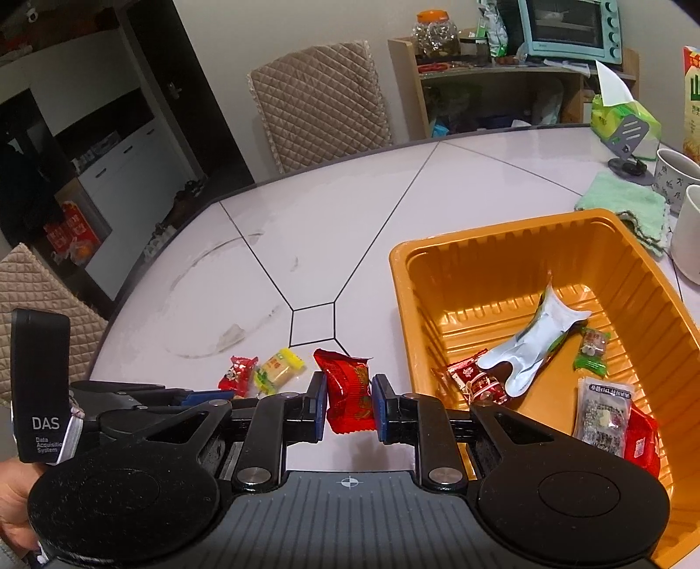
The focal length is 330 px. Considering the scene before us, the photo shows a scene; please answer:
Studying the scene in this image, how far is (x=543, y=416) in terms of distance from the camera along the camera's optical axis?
0.20 metres

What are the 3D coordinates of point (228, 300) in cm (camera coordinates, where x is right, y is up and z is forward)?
(-14.8, 0.2, 37.9)

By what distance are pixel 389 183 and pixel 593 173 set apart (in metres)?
0.32

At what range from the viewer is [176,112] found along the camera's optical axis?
2359mm

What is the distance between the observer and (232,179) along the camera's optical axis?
2563 millimetres

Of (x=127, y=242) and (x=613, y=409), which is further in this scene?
(x=127, y=242)

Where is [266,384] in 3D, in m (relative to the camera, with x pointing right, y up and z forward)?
(-0.073, -0.071, 0.275)

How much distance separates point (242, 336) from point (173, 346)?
0.338ft

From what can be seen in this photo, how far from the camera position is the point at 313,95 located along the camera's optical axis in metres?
0.94

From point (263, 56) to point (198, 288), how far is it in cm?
112.2

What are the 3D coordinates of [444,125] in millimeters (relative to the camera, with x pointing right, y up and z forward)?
(334, 626, 1004)

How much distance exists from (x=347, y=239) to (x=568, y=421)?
307mm

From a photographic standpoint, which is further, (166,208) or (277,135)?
(166,208)

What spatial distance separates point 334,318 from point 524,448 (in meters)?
0.26

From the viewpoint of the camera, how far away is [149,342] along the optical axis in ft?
1.23

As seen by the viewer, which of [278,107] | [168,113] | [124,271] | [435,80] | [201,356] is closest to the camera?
[201,356]

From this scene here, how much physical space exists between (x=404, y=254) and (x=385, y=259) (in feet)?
0.35

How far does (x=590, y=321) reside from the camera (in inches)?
8.96

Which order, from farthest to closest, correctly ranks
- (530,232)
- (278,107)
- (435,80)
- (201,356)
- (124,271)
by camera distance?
(124,271) → (435,80) → (278,107) → (201,356) → (530,232)

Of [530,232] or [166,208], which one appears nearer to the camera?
[530,232]

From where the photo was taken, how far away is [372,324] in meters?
0.30

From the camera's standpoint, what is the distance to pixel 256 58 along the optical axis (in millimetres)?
994

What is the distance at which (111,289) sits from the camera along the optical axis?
1776 mm
